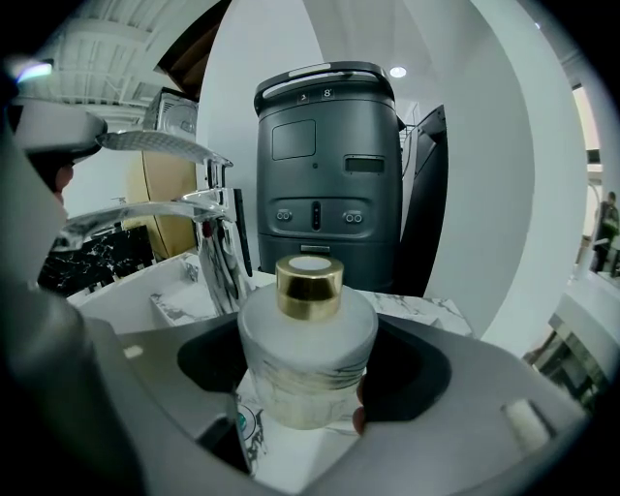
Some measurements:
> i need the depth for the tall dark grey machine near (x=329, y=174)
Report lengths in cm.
It's about 41.2 centimeters away.
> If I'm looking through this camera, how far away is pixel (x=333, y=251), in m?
Somewhere near 0.471 meters.
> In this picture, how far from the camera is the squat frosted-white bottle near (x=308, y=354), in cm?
Close to 4.8 centimeters.
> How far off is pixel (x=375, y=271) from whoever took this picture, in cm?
Roughly 46.0 centimeters.
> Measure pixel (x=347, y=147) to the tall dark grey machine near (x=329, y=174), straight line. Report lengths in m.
Best guess: 0.096 meters.
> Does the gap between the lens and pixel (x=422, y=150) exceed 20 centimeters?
Yes
